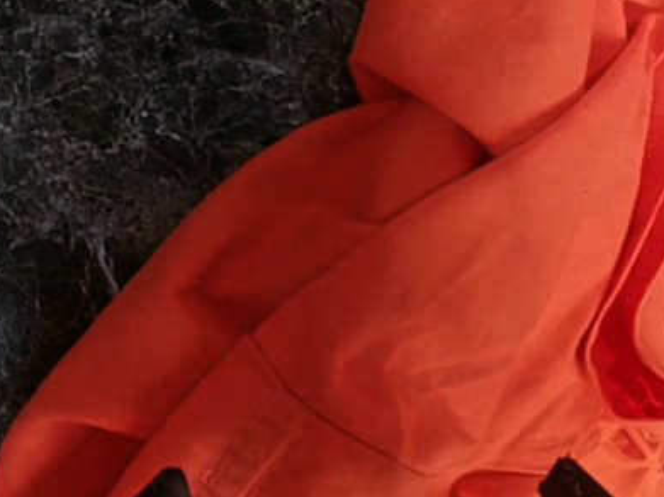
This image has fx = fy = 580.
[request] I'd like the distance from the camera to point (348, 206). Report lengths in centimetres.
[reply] 12 centimetres.
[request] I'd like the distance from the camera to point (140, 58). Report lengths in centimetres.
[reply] 12 centimetres.
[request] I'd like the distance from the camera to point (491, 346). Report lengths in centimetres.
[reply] 12 centimetres.
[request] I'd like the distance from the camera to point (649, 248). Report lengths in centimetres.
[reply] 16 centimetres.
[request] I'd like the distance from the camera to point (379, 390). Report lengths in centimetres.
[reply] 11 centimetres.
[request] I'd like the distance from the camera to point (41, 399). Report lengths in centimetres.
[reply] 12 centimetres.
